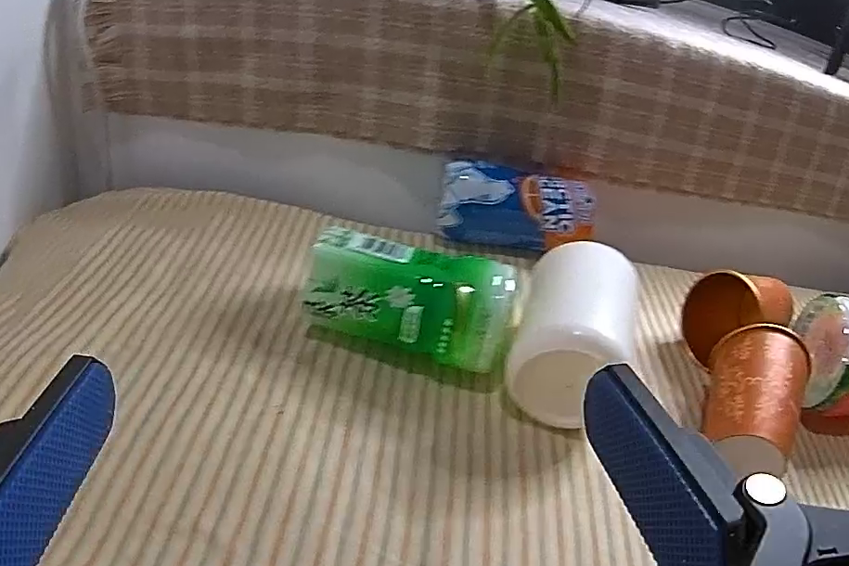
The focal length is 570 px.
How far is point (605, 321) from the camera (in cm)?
26.9
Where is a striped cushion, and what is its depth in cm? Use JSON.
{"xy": [313, 552], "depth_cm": 21.5}
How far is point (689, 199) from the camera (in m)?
0.452
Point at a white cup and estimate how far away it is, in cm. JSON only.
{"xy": [575, 330], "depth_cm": 26.3}
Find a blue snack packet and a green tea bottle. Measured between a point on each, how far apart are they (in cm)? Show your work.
Blue snack packet: pixel (488, 205), depth ≈ 42.3 cm
Green tea bottle: pixel (442, 305), depth ≈ 30.1 cm
Offset across the image ≈ 7.8 cm
Depth offset = 42.3 - 30.1 = 12.2 cm
Total distance = √(offset across the image² + depth offset²) = √(7.8² + 12.2²) = 14.5 cm
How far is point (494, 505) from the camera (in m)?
0.243
